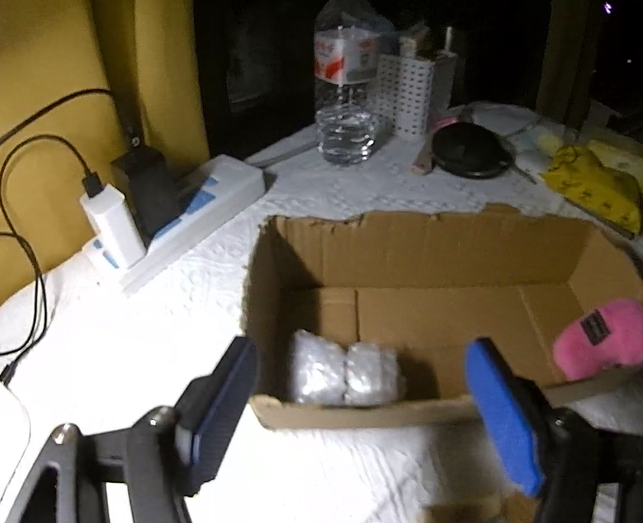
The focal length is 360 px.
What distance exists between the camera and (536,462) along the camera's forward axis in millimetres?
60

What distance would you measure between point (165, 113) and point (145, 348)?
19.9cm

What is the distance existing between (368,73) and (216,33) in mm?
181

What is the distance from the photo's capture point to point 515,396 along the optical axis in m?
0.080

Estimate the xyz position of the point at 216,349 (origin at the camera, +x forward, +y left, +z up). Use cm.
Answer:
(24.4, 7.5, -6.2)

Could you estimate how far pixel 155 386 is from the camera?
0.221 m

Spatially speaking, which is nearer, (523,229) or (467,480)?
(467,480)

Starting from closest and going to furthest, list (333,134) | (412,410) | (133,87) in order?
1. (412,410)
2. (133,87)
3. (333,134)

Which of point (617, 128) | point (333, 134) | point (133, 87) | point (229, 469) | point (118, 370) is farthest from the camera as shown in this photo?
point (617, 128)

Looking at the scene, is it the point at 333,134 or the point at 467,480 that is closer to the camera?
the point at 467,480

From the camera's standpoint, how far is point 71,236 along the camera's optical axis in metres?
0.283

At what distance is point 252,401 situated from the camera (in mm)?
152

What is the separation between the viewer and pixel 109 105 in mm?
237

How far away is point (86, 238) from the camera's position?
300mm

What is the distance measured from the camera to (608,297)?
0.216 m

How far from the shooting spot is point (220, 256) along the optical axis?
1.018 feet

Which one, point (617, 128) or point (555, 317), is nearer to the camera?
point (555, 317)

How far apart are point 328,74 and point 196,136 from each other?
0.148 m

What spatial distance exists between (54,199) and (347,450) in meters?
0.295

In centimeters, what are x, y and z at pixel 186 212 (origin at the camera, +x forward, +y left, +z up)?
(31.6, 12.4, 4.4)

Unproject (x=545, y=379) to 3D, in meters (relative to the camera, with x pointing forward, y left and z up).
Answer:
(0.211, -0.155, -0.085)

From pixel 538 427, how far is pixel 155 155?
0.972 ft

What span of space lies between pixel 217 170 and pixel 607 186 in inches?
16.96
